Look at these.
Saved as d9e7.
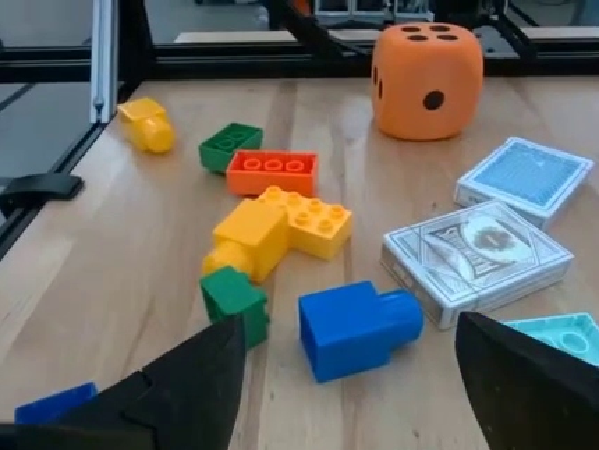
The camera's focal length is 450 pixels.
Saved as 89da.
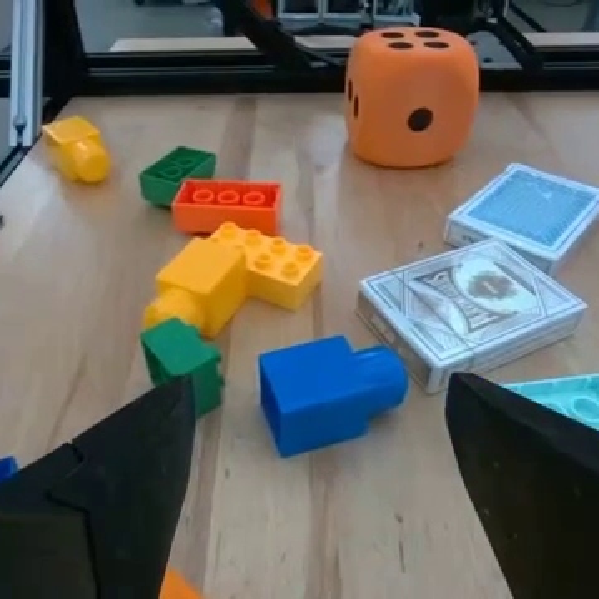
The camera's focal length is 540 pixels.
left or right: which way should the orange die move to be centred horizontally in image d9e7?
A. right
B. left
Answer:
B
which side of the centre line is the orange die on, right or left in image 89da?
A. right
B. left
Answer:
A
